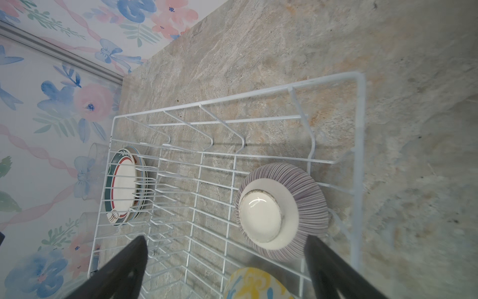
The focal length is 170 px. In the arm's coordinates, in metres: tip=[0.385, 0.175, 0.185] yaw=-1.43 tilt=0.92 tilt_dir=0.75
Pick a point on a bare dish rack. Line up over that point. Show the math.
Bare dish rack: pixel (196, 246)
Spot straight below the gripper: (278, 223)
Offset right in the image ≈ -0.201 m
Offset up in the image ≈ -0.067 m
Image right, in the arm's axes = (cos(yaw), sin(yaw)) = (cos(-1.43), sin(-1.43)) = (0.140, -0.990)
Image up, in the arm's axes = (-sin(yaw), cos(yaw)) = (0.990, 0.140)
Move = offset right × image right + offset up × image up = -0.201 × (0.140, -0.990) + (-0.067) × (0.990, 0.140) = (-0.094, 0.190) m
New position = tip + move = (0.385, 0.175) + (-0.094, 0.190) = (0.291, 0.365) m
Distance to move = √((-0.094)² + 0.190²) = 0.212 m
Lined up to begin with (within 0.02 m)? 0.212 ≥ 0.02, so no
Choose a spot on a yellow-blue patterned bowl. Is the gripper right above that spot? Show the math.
Yellow-blue patterned bowl: pixel (251, 283)
Spot straight below the gripper: (278, 223)
Offset right in the image ≈ -0.054 m
Offset up in the image ≈ -0.074 m
Image right, in the arm's axes = (cos(yaw), sin(yaw)) = (cos(-1.43), sin(-1.43)) = (0.140, -0.990)
Image up, in the arm's axes = (-sin(yaw), cos(yaw)) = (0.990, 0.140)
Move = offset right × image right + offset up × image up = -0.054 × (0.140, -0.990) + (-0.074) × (0.990, 0.140) = (-0.081, 0.043) m
New position = tip + move = (0.385, 0.175) + (-0.081, 0.043) = (0.304, 0.218) m
Distance to move = √((-0.081)² + 0.043²) = 0.092 m
Lined up (within 0.02 m)? 0.092 ≥ 0.02, so no
